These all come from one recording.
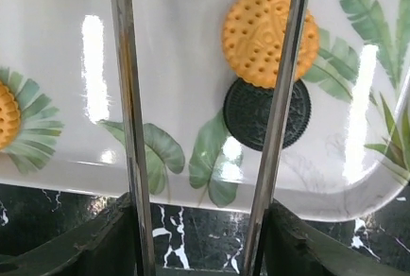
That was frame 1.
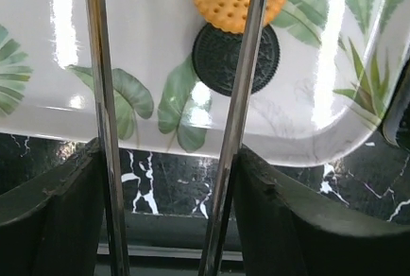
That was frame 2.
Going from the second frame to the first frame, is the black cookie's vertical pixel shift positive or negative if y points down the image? positive
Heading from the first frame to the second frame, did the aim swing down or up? down
